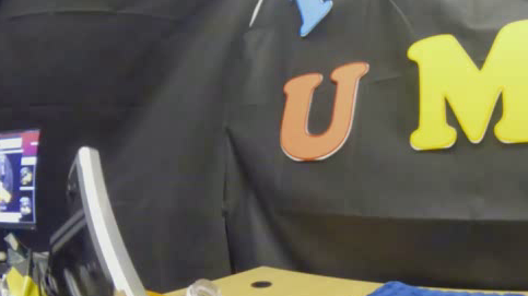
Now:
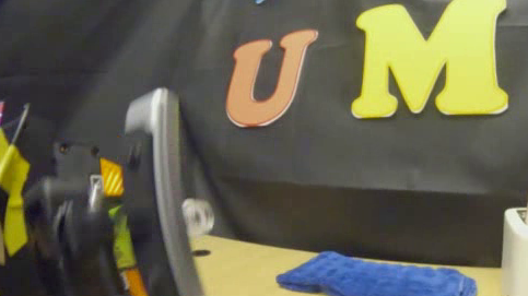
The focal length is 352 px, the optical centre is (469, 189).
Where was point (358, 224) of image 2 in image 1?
[423, 253]
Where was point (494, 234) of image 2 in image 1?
out of view
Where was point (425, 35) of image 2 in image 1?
[478, 64]
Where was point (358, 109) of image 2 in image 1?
[416, 141]
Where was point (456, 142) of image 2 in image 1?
[517, 170]
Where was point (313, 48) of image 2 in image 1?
[365, 81]
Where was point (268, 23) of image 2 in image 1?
[316, 56]
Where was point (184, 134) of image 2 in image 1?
[238, 170]
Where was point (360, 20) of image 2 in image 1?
[411, 51]
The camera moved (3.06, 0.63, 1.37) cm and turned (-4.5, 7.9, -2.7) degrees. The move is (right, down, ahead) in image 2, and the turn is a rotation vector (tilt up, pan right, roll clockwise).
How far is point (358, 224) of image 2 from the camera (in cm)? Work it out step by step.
In image 1: (423, 253)
Lens distortion: too large to triangulate
Depth ≈ 73.6 cm
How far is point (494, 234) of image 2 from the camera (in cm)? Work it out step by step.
In image 1: out of view, so can't triangulate
Depth ≈ 67.3 cm
